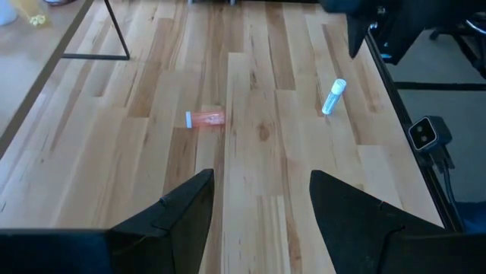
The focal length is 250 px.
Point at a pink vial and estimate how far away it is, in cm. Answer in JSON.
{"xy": [198, 119], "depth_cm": 42.7}
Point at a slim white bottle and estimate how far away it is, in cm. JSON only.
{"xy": [338, 87], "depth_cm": 39.6}
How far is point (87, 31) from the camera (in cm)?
53.6
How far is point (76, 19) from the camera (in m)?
0.327
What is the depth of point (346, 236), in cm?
7.7
